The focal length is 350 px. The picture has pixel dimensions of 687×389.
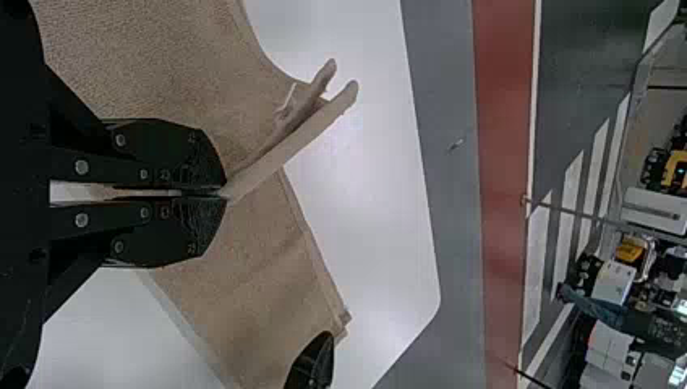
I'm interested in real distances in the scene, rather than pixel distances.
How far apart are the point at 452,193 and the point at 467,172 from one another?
0.655ft

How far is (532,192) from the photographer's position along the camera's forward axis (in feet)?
11.144

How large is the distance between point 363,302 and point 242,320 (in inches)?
8.71

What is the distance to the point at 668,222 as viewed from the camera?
5.941 metres

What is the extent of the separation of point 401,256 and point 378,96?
277 millimetres

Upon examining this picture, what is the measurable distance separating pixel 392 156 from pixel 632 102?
6.751 meters

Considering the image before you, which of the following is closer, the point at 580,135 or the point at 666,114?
the point at 580,135

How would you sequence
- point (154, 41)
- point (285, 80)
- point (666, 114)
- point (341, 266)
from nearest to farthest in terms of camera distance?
1. point (154, 41)
2. point (285, 80)
3. point (341, 266)
4. point (666, 114)

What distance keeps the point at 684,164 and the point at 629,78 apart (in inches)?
140.18

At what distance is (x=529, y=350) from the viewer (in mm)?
5033

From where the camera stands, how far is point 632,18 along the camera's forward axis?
434.3 centimetres

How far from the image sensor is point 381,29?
442mm

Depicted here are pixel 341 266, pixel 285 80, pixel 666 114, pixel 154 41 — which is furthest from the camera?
pixel 666 114

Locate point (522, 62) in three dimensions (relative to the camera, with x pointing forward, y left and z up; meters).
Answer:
(2.554, -1.311, 0.959)

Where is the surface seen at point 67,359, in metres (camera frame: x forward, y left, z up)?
(0.293, 0.233, -0.140)

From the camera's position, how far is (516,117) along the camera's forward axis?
2721mm

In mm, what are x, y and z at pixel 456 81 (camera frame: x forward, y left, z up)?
(2027, -651, 645)

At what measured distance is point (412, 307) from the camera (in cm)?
67.0

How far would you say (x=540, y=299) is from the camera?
4702 millimetres

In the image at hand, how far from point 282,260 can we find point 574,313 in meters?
8.042

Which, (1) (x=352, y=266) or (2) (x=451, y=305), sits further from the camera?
(2) (x=451, y=305)

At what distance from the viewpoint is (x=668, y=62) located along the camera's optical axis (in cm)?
621.5

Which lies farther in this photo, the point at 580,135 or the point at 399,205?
the point at 580,135
